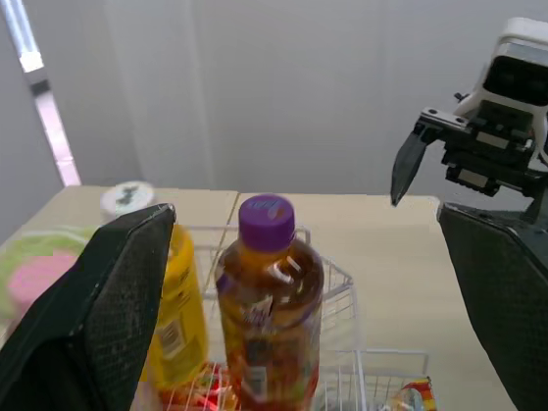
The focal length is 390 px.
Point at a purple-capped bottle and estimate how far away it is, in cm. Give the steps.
Pixel: (269, 273)
Opposite edges: (220, 303), (321, 303)
Span in pixels = 321 − 220 = 101 px
Real span ≈ 5.6 cm
Distance = focal length × real span ÷ span in pixels = 390 × 5.6 ÷ 101 = 21.6 cm
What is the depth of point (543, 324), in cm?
6.3
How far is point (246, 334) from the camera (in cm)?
21.1
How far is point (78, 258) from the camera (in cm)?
6.9
